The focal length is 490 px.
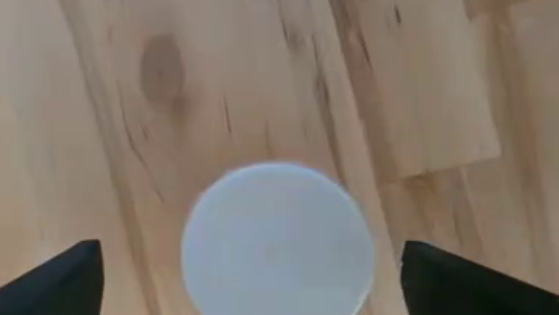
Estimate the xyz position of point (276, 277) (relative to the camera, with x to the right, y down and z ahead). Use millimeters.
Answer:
(-1, 29, 118)

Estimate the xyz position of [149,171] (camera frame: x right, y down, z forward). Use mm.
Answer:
(-50, 6, 185)

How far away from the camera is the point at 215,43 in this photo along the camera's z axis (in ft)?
0.614

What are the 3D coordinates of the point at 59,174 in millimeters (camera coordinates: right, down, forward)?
(-86, 7, 185)

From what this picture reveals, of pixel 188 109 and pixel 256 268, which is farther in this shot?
pixel 188 109

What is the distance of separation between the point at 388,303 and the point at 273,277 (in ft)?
0.267

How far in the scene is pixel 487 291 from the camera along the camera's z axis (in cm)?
8.3

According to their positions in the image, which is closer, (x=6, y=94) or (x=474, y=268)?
(x=474, y=268)

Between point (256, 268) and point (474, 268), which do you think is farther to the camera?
point (256, 268)

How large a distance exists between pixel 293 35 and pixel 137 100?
0.209 ft

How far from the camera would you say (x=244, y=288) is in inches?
4.65

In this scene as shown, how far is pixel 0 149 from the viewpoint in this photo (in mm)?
185

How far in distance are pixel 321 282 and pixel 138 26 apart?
12.4cm

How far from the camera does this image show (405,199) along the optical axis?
0.186 meters

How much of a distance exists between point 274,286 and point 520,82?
0.124m

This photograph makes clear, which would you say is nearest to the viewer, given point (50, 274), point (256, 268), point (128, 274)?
point (50, 274)

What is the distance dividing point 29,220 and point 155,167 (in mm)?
55

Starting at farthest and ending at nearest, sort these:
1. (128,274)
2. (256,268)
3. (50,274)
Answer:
1. (128,274)
2. (256,268)
3. (50,274)

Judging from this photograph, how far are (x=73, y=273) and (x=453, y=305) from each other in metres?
0.068

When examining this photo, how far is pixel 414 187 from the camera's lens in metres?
0.186

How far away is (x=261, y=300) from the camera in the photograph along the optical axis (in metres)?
0.118

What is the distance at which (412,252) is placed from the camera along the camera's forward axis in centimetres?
10.7

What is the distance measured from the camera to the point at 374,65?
18.7cm
